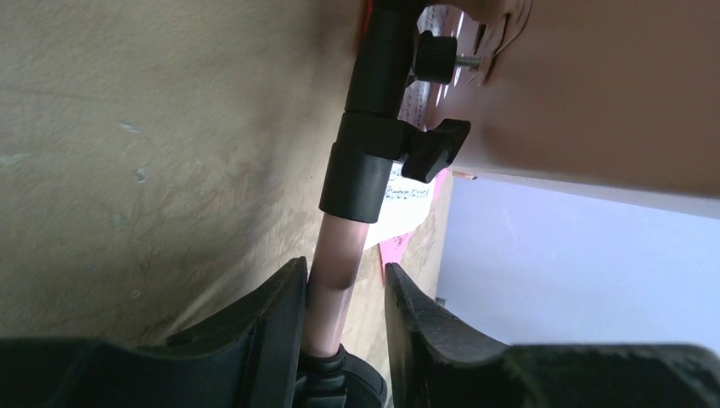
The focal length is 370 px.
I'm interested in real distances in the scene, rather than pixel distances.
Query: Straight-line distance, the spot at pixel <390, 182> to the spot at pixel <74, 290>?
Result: 0.212 m
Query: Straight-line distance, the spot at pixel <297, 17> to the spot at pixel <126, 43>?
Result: 0.072 m
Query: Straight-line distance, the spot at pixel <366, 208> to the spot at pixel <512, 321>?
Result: 0.635 m
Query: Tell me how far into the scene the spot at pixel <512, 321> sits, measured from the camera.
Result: 0.672 m
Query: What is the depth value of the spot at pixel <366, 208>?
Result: 0.139 m
